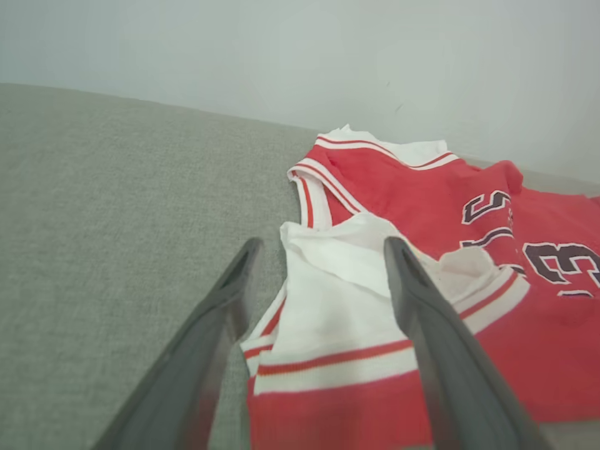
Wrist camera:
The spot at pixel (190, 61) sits 466 millimetres from the camera.
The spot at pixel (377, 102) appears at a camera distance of 524 millimetres.
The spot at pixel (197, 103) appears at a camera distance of 502 millimetres.
